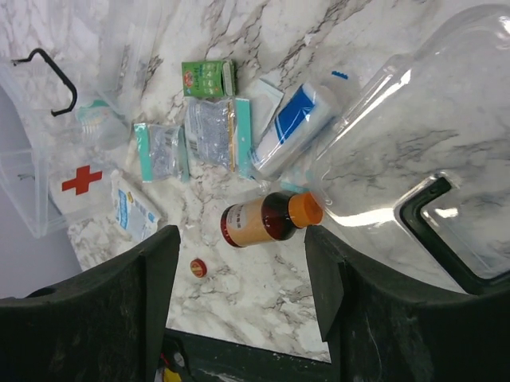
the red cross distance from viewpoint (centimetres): 44.1
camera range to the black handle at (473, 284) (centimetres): 20.3
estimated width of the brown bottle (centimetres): 3.9
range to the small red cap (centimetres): 42.5
